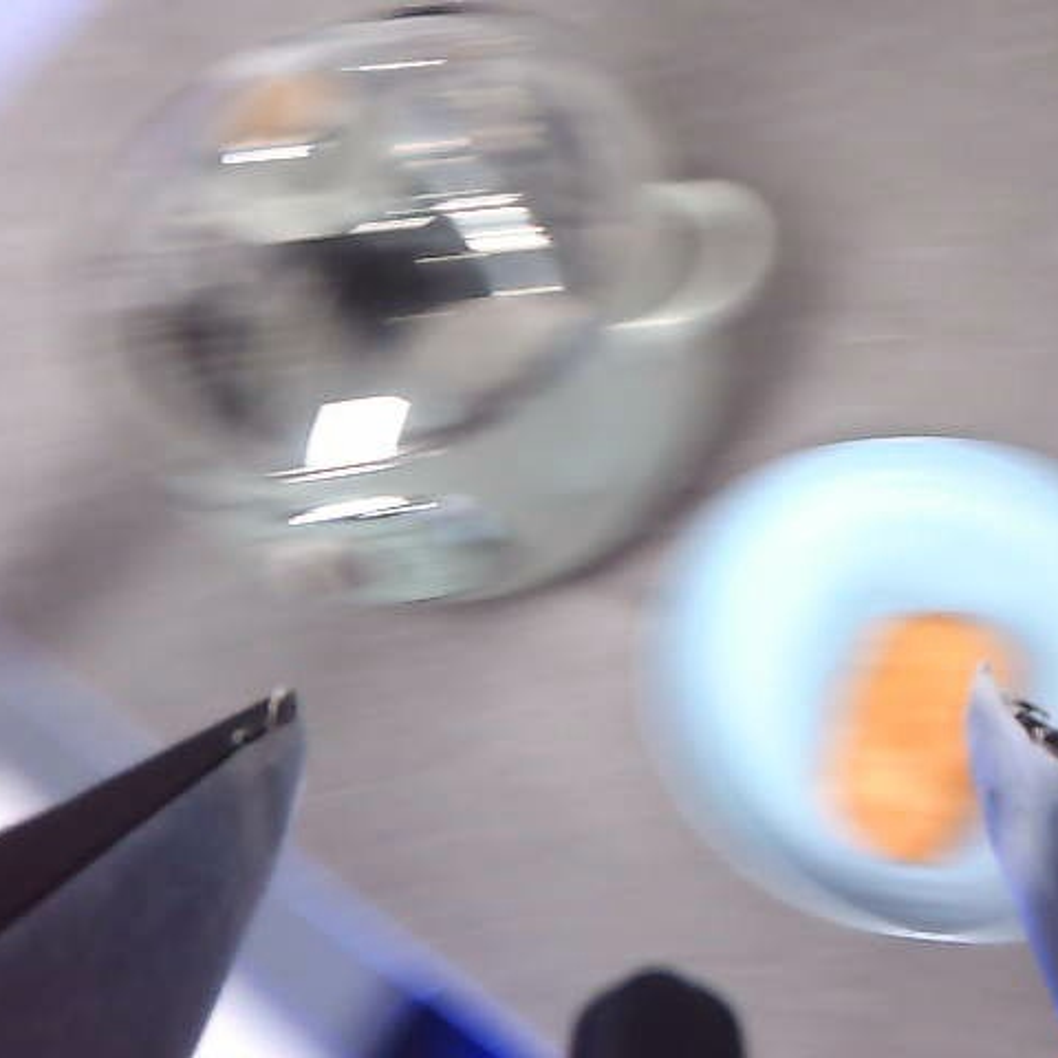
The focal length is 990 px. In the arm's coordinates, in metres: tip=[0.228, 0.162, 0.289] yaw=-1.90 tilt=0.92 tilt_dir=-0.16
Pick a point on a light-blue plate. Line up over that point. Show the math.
Light-blue plate: at (840, 538)
Where the gripper would land: (791, 974)
Gap right in the image ≈ 0.034 m
Gap up in the image ≈ 0.170 m
Image right, in the arm's axes = (cos(yaw), sin(yaw)) = (cos(-1.90), sin(-1.90)) = (-0.323, -0.946)
Image up, in the arm's axes = (-sin(yaw), cos(yaw)) = (0.946, -0.323)
Move = gap right · image right + gap up · image up = 0.034 · (-0.323, -0.946) + 0.170 · (0.946, -0.323) = (0.150, -0.087) m
Target = tip + move = (0.228, 0.162) + (0.150, -0.087) = (0.378, 0.075) m
Distance to move = √(0.150² + (-0.087)²) = 0.173 m
Already lined up (within 0.02 m)? 0.173 ≥ 0.02, so no
